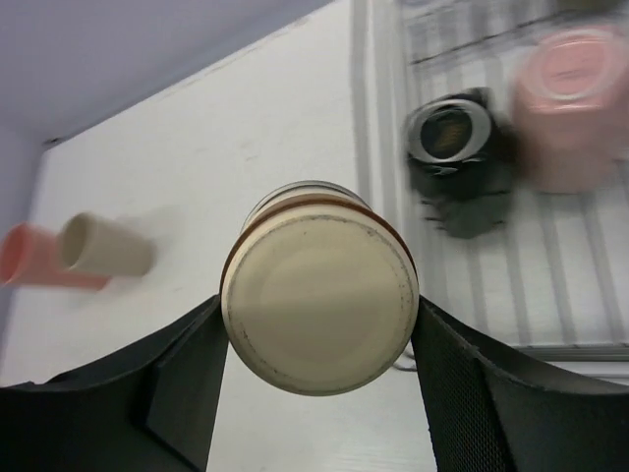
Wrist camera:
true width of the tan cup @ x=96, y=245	7.5 centimeters.
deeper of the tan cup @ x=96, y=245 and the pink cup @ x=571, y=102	The tan cup.
